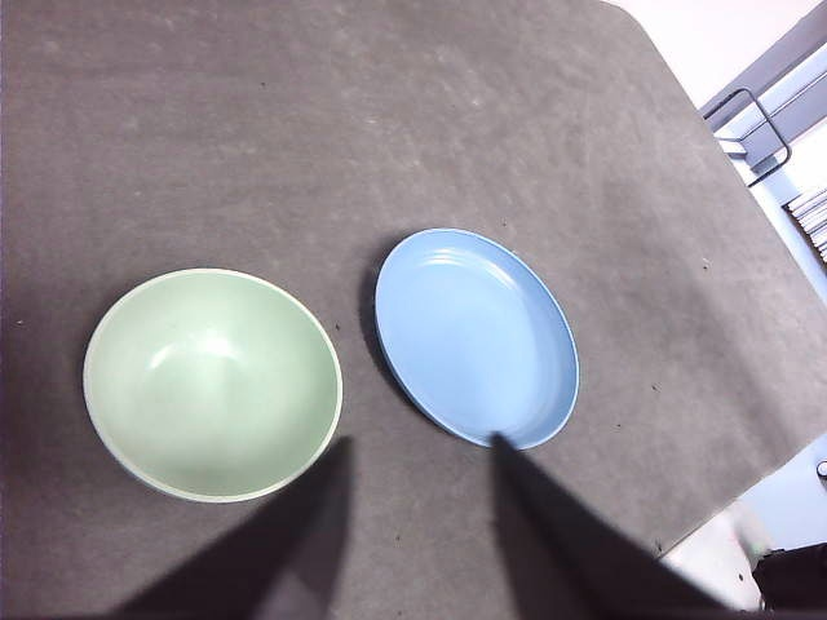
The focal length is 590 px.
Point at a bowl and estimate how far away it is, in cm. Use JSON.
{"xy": [213, 373], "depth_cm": 37.1}
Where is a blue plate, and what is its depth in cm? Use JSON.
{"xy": [474, 335], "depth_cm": 50.1}
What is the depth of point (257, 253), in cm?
43.6
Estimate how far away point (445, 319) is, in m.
0.49
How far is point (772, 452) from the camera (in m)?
0.65
